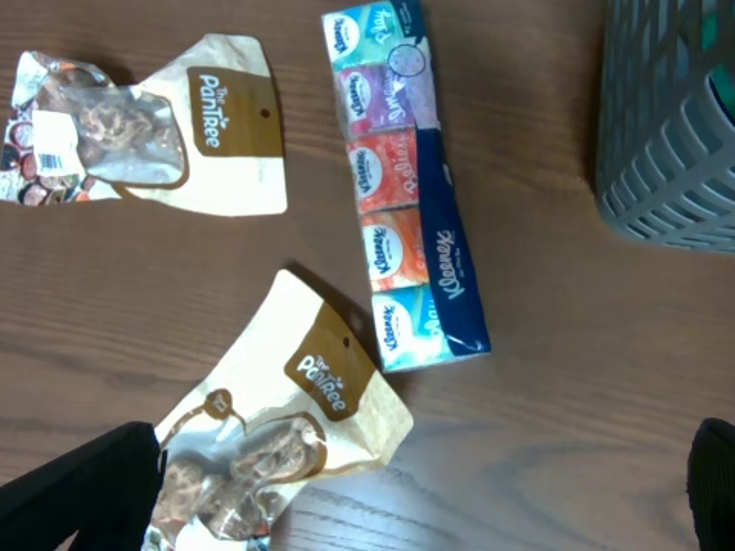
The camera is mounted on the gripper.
Q1. At what distance from the camera does the long Kleenex tissue pack at column 400, row 182 appear?
A1. 0.333 m

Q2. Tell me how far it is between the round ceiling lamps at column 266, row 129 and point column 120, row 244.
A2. no round ceiling lamps in view

